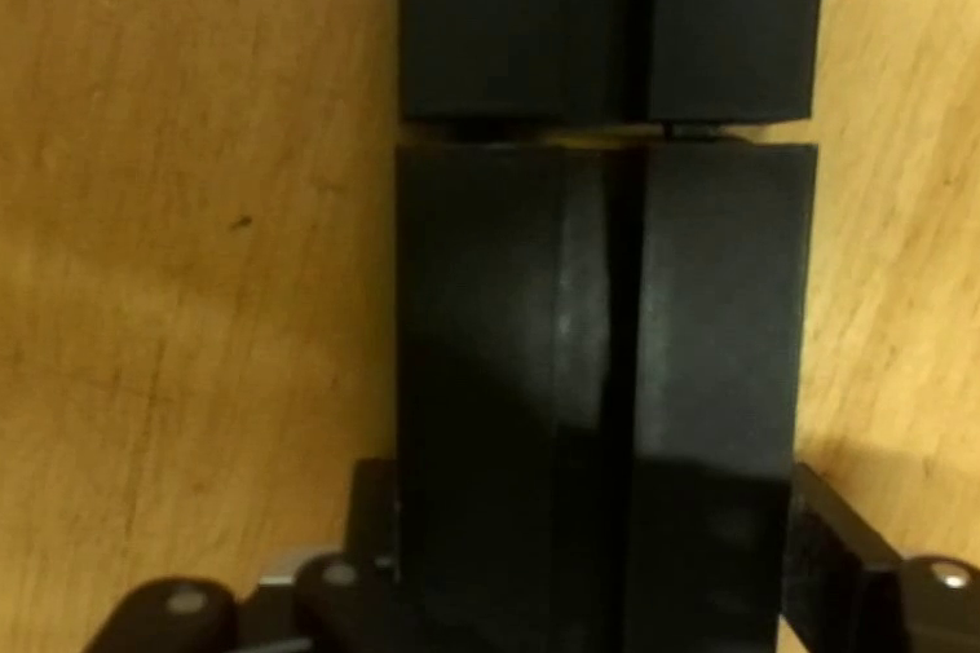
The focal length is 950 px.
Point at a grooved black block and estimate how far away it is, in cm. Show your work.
Location: (586, 16)
Endpoints: (400, 18), (816, 18)
Span in the image = 816 - 400 = 416 px
Actual span: about 6.2 cm
Distance = focal length * actual span / span in the image = 950 * 6.2 / 416 = 14.2 cm
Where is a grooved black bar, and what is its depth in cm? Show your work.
Location: (729, 190)
Endpoints: (635, 423), (793, 435)
Span in the image = sqrt((793 - 635)^2 + (435 - 423)^2) = 158 px
Actual span: about 2.4 cm
Distance = focal length * actual span / span in the image = 950 * 2.4 / 158 = 14.4 cm
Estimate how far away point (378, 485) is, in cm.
15.0
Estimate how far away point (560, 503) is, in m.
0.155
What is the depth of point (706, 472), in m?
0.148
